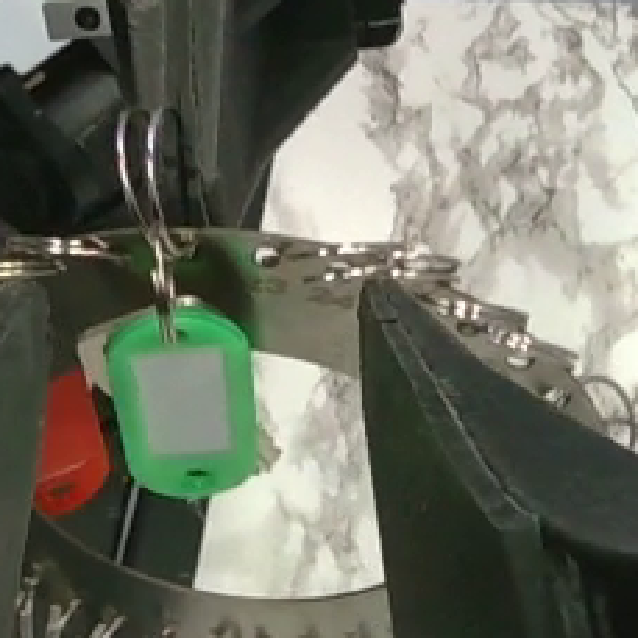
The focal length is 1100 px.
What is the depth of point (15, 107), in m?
0.477
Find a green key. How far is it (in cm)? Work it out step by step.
Pixel: (185, 397)
Endpoints: (118, 411), (251, 392)
Apparent span = √((251 - 118)² + (411 - 392)²) = 134 px
Real span ≈ 1.9 cm
Depth = focal length · real span / apparent span = 1100 · 1.9 / 134 = 15.6 cm
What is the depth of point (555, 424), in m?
0.092
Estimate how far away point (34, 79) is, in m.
0.484
